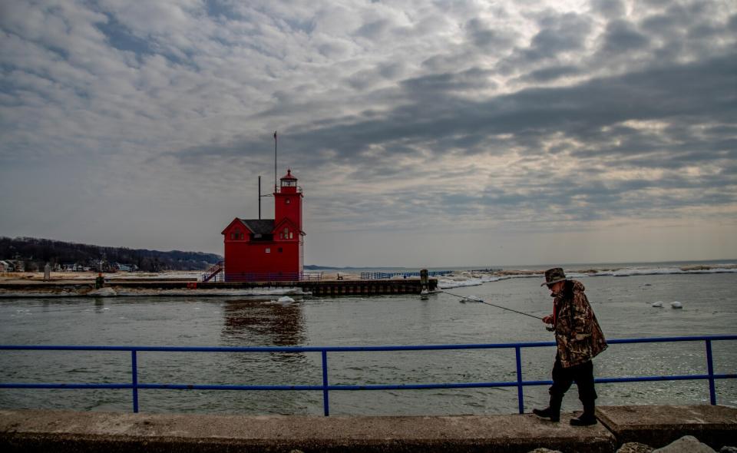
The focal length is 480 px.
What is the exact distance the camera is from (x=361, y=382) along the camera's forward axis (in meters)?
11.9

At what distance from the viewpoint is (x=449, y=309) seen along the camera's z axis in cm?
3284

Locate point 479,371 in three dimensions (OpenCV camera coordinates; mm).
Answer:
(2954, 3874, 12906)

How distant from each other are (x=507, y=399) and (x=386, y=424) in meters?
6.68

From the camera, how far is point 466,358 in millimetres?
14641

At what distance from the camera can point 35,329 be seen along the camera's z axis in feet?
79.0

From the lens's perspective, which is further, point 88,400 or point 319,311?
point 319,311

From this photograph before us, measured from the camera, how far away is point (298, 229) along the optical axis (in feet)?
161

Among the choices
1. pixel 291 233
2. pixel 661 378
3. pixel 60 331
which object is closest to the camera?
pixel 661 378

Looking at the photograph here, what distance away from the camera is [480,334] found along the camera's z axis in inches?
790

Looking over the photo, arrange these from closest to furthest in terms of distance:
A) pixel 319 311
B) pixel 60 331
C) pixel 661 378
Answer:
pixel 661 378 < pixel 60 331 < pixel 319 311

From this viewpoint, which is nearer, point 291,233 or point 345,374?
point 345,374

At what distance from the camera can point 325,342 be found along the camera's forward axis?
60.6ft

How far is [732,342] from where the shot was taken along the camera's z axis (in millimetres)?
16188

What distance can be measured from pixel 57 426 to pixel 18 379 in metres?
10.8

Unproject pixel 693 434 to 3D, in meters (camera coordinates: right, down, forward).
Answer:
(3.17, 2.03, 4.73)

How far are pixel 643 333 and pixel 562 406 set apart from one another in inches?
463

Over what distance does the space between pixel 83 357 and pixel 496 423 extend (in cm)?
1559

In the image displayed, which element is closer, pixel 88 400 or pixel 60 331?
pixel 88 400

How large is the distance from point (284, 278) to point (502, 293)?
22139mm

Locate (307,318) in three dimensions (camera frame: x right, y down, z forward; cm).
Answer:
(-344, 517, 2731)

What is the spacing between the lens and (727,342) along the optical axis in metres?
16.5

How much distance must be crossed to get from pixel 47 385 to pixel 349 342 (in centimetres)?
1317
